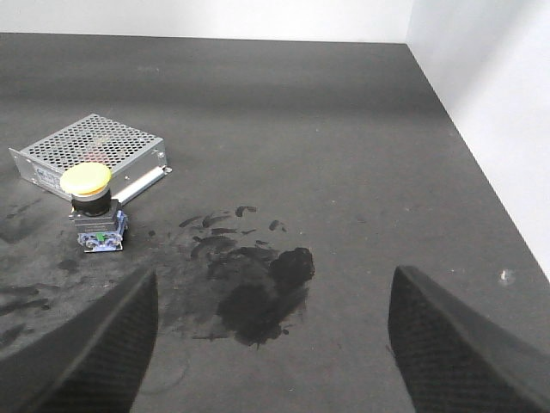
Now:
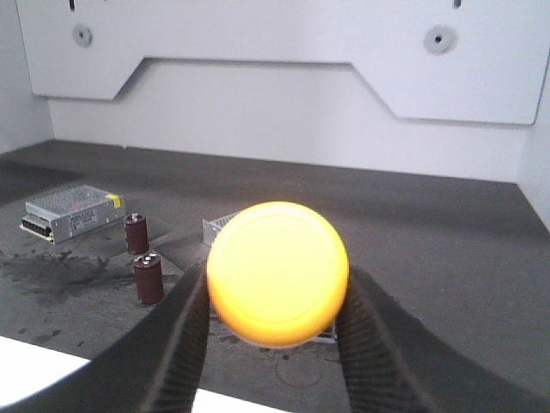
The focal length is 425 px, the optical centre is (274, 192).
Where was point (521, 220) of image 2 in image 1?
[413, 91]
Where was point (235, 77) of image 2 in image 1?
out of view
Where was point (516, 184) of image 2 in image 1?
[406, 44]
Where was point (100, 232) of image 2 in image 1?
out of view
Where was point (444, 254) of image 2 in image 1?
[334, 149]
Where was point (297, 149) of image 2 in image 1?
[152, 18]
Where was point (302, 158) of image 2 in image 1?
[161, 30]
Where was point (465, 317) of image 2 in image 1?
[359, 235]
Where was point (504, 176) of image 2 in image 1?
[394, 36]
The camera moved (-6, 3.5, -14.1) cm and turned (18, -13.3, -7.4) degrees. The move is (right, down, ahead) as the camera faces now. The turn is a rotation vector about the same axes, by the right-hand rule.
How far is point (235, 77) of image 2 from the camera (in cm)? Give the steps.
Same point in image 1: out of view, so can't triangulate
Estimated depth ~ 102.4 cm
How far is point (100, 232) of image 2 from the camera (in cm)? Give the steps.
Same point in image 1: out of view, so can't triangulate
Estimated depth ~ 67.5 cm
